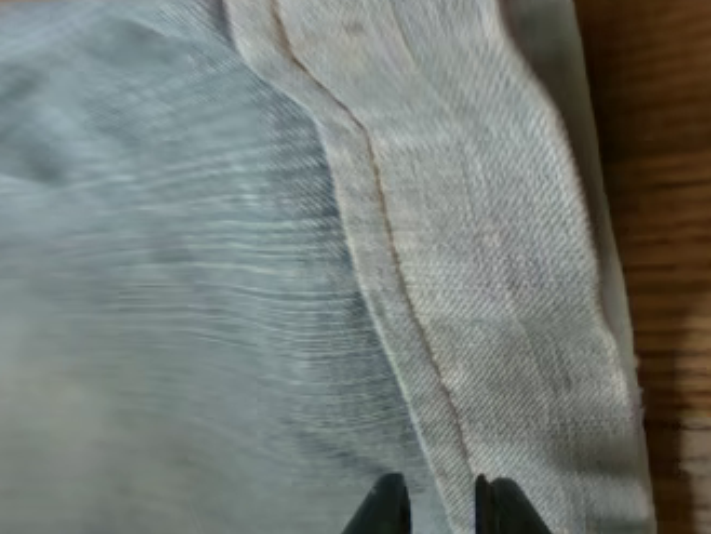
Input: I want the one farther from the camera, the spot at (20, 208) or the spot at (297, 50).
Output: The spot at (20, 208)
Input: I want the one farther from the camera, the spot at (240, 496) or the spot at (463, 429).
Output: The spot at (240, 496)
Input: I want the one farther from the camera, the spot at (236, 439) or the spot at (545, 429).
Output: The spot at (236, 439)
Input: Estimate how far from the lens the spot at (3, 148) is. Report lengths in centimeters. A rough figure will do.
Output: 20 centimeters
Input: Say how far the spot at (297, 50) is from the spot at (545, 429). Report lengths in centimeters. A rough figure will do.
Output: 7 centimeters
